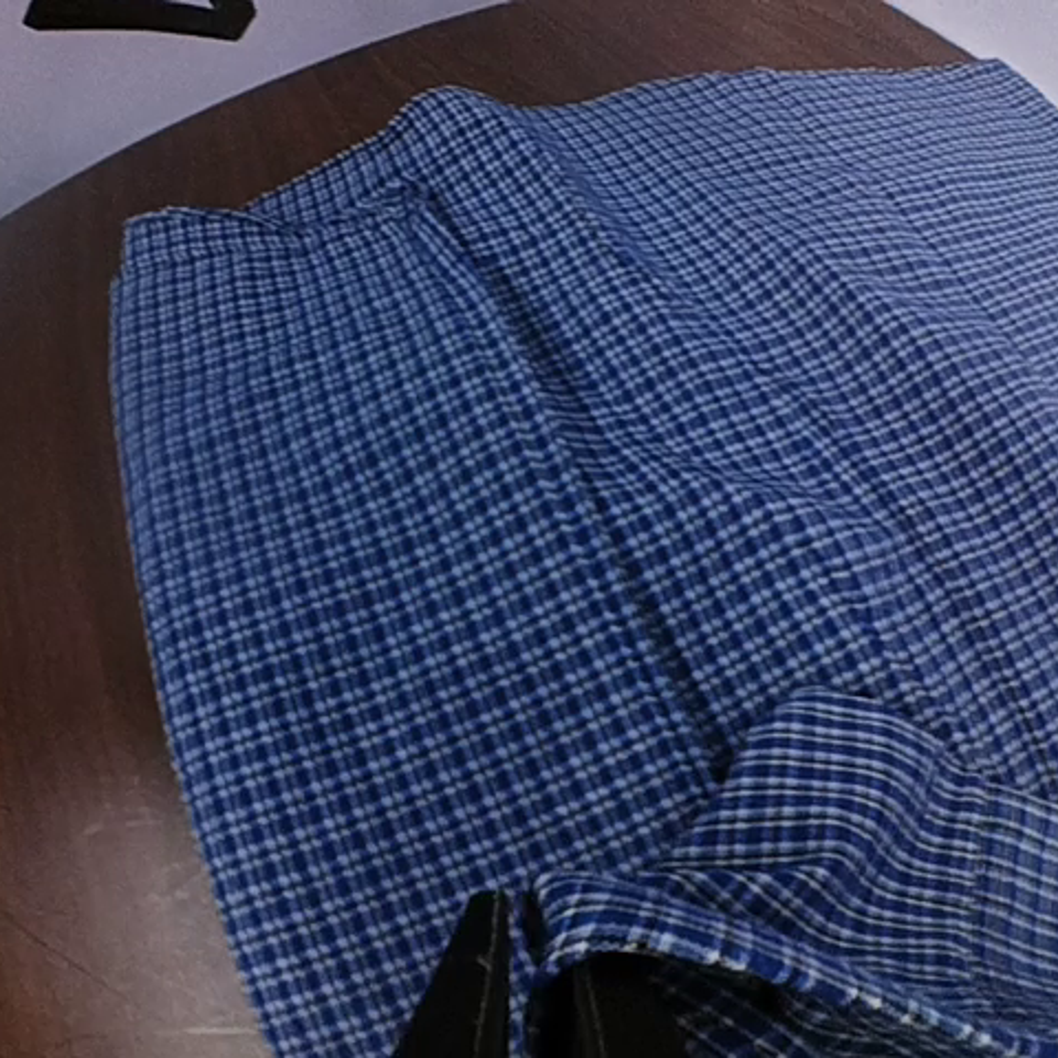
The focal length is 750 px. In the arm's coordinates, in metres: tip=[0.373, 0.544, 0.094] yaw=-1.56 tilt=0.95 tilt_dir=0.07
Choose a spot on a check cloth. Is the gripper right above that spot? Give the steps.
Check cloth: at (673, 494)
Where the gripper would land: (563, 925)
Gap right in the picture ≈ 0.032 m
Gap up in the picture ≈ 0.100 m
Picture right, in the arm's axes = (cos(yaw), sin(yaw)) = (cos(-1.56), sin(-1.56)) = (0.011, -1.000)
Picture up, in the arm's axes = (-sin(yaw), cos(yaw)) = (1.000, 0.011)
Move = gap right * picture right + gap up * picture up = 0.032 * (0.011, -1.000) + 0.100 * (1.000, 0.011) = (0.100, -0.031) m
New position = tip + move = (0.373, 0.544) + (0.100, -0.031) = (0.473, 0.513) m
Distance to move = sqrt(0.100^2 + (-0.031)^2) = 0.105 m
Lined up (within 0.02 m)? 0.105 >= 0.02, so no
